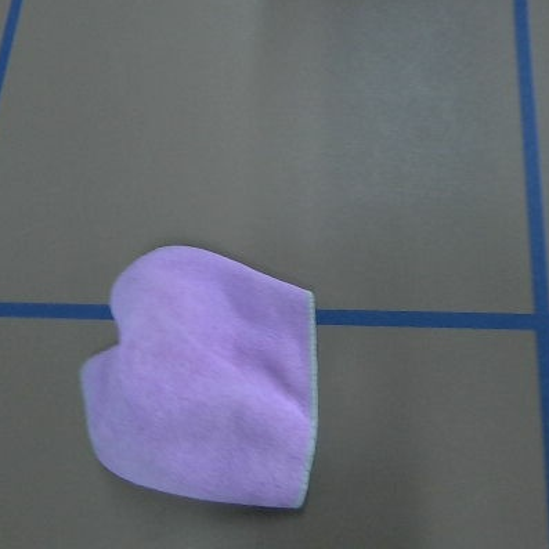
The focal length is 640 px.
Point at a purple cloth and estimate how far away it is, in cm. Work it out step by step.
Position in the image: (202, 400)
Edges: (181, 494), (228, 260)
Size in the image = √((228 - 181)² + (494 - 260)²) = 239 px
Actual size ≈ 14.0 cm
Distance = focal length × actual size / size in the image = 640 × 14.0 / 239 = 37.5 cm
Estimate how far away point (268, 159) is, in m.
0.45
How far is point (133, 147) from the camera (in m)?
0.47
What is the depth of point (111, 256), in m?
0.44
